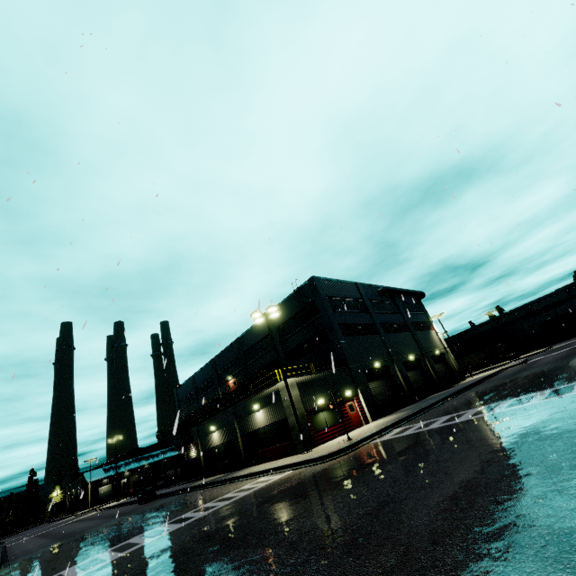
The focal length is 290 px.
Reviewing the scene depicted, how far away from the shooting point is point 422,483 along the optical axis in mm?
6234

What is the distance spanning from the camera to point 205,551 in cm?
689

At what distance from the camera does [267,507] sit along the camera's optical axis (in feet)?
29.8

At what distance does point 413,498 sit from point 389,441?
8.65 m

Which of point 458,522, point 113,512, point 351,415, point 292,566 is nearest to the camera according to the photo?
point 458,522

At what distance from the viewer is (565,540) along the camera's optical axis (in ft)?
9.92

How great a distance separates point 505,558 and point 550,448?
3842 millimetres

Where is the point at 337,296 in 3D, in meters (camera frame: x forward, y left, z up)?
(32.22, -5.59, -0.96)

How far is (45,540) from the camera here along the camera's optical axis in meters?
26.5

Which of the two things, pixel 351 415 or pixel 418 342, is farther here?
pixel 418 342

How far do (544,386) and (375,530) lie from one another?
13456mm

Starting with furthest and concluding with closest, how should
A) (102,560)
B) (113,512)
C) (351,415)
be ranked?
(113,512) > (351,415) > (102,560)

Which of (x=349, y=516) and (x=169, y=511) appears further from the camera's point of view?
(x=169, y=511)

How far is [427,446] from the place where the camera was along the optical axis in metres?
9.52

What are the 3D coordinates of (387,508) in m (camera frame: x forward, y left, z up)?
(5.58, -1.93, -4.27)

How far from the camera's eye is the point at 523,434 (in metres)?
7.20

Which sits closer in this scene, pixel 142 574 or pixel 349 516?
pixel 349 516

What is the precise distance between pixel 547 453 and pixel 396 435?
1004 centimetres

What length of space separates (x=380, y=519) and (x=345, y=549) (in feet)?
3.25

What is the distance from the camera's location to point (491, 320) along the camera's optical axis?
261 ft

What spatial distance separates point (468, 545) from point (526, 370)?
2891 cm

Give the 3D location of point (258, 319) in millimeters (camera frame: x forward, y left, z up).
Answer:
(22953, 2331, -2546)

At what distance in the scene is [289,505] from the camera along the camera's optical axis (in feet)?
27.4
